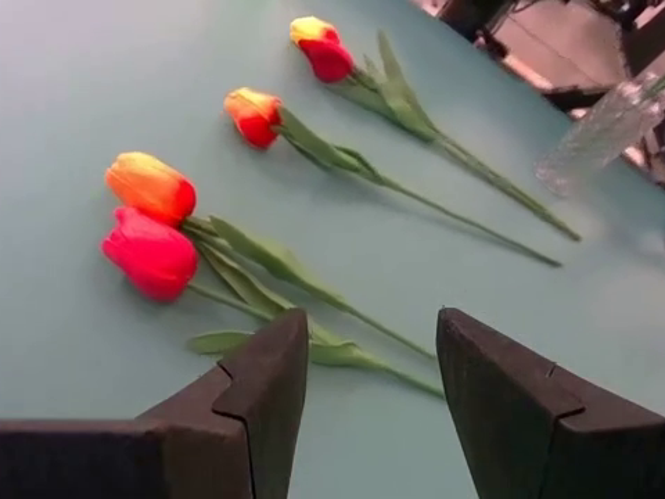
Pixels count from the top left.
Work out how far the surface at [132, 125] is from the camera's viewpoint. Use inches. 10.9
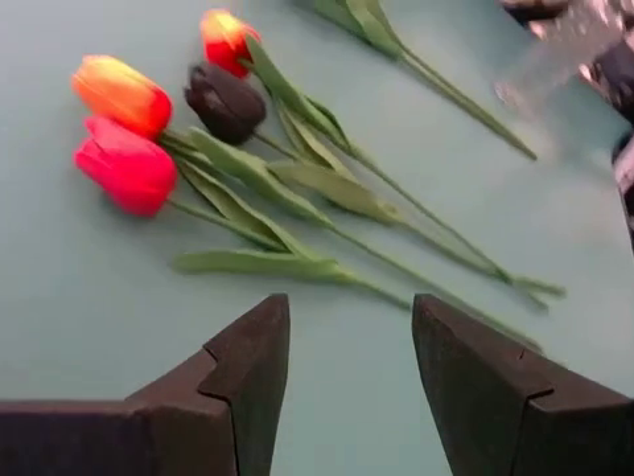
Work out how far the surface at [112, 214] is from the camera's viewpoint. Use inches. 7.9
